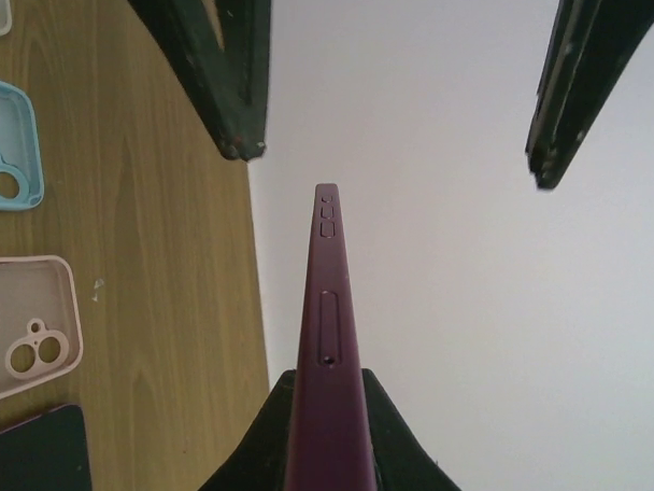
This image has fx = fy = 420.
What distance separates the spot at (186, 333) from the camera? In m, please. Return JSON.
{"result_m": 0.399}

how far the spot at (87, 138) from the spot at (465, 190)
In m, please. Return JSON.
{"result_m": 0.393}

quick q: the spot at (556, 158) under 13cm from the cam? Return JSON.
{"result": true}

